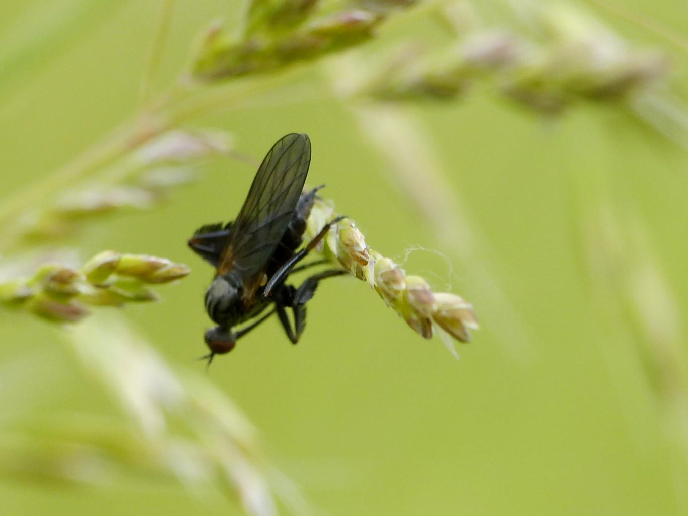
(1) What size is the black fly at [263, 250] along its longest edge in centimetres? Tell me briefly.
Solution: Estimated 1.1 centimetres.
